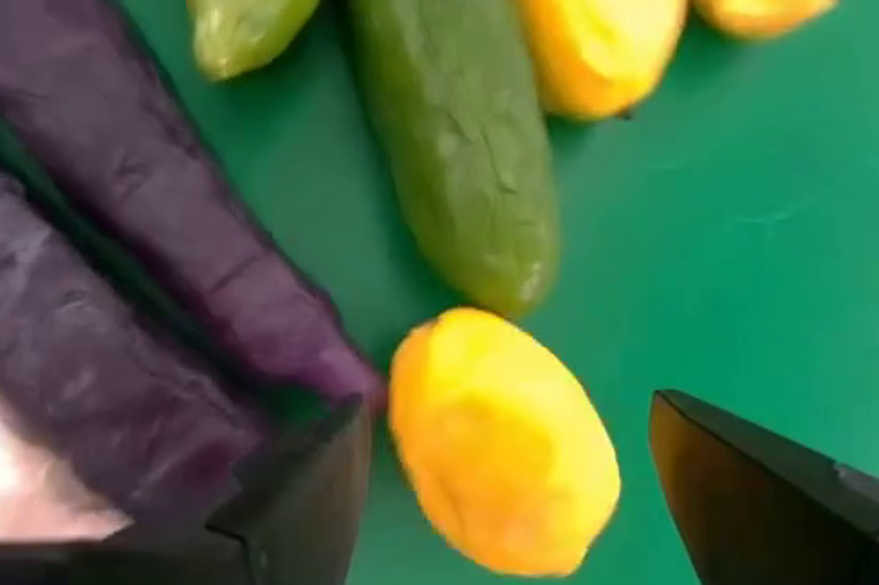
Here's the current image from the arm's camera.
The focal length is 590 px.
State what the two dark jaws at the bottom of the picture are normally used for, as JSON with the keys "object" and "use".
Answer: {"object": "gripper jaws", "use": "grasping and holding objects"}
Tell me whether the hand should shift up or down, as the wrist camera sees it, to point at the eggplants at pixel 83,325.
Answer: up
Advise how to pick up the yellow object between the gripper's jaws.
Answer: Close the jaws slowly around its middle and use only light force so it isn't squashed or dropped.
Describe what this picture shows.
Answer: A gripper's two dark jaws are on either side of a yellow, lemon-like object on a green surface, with long purple and green items that look like vegetables and more yellow objects nearby.
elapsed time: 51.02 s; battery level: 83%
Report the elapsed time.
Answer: 51.02 s
